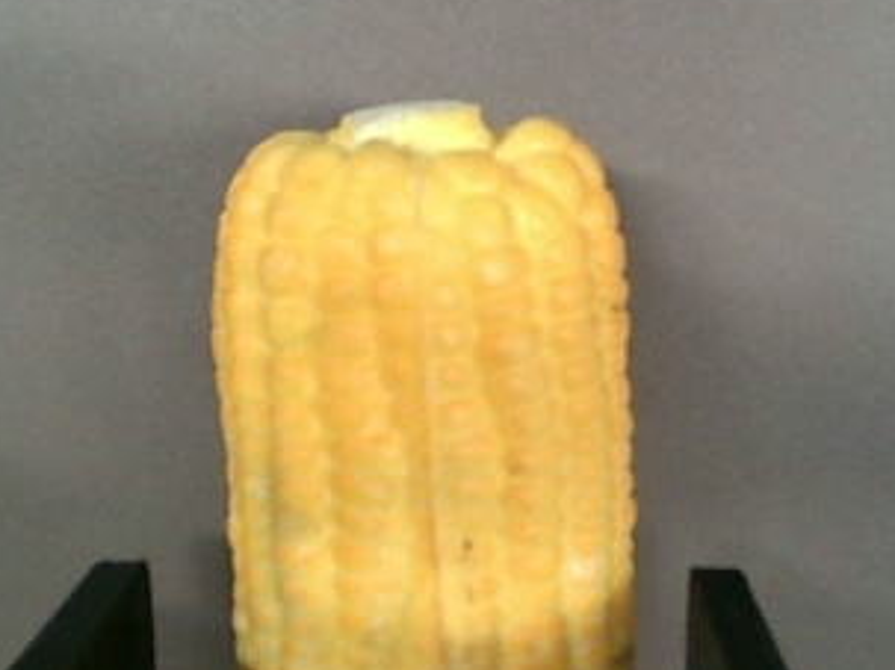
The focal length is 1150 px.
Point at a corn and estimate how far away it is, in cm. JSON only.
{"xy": [423, 491], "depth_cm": 12.3}
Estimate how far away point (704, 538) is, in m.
0.170
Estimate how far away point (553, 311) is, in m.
0.127
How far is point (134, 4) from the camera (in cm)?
16.1
